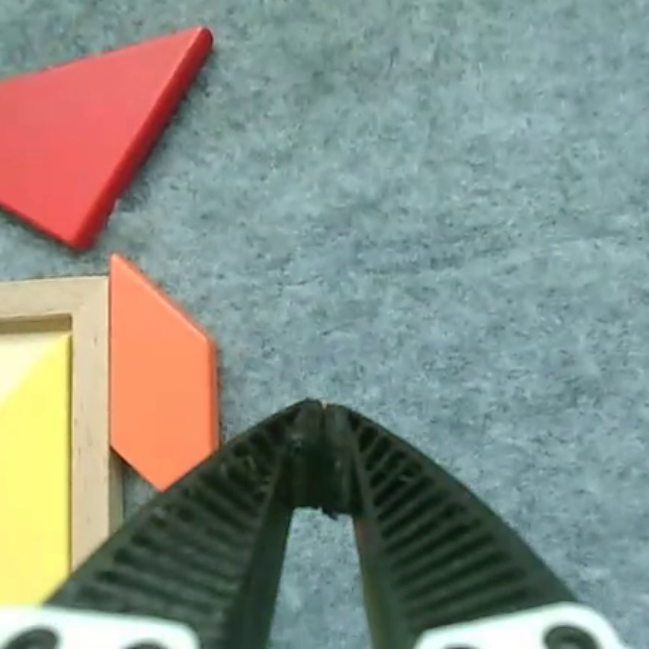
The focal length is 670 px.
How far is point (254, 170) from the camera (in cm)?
18.3
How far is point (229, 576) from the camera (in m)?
0.084
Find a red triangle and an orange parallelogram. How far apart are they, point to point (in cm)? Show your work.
Red triangle: at (54, 137), depth ≈ 18.0 cm
Orange parallelogram: at (161, 374), depth ≈ 17.4 cm
Gap in the image plane ≈ 7.0 cm
Depth gap = 18.0 − 17.4 = 0.6 cm
Distance = √(gap in the image plane² + depth gap²) = √(7.0² + 0.6²) = 7.0 cm
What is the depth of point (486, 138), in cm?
18.2
